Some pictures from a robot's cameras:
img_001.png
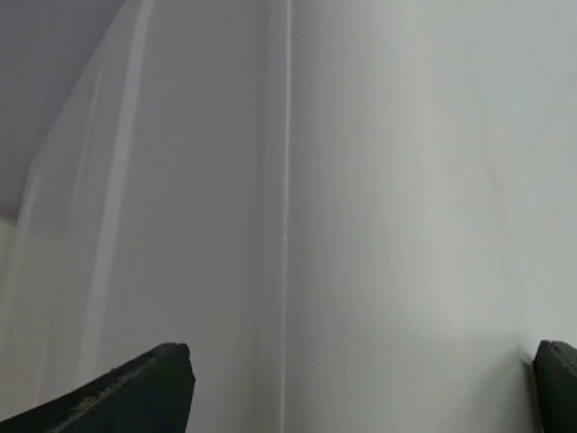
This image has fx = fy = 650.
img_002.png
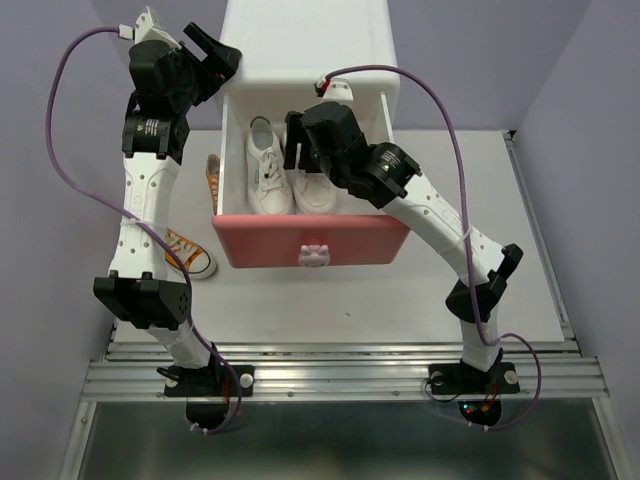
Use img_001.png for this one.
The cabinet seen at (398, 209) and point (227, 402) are 2 inches apart.
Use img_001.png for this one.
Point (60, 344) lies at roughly 12 inches from the camera.
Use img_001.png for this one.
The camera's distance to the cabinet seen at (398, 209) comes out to 6 inches.
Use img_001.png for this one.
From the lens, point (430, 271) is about 5 inches away.
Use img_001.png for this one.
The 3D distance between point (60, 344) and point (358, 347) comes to 8 inches.
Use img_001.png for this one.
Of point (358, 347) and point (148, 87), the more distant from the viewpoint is point (148, 87).
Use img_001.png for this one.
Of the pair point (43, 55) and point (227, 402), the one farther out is point (43, 55).
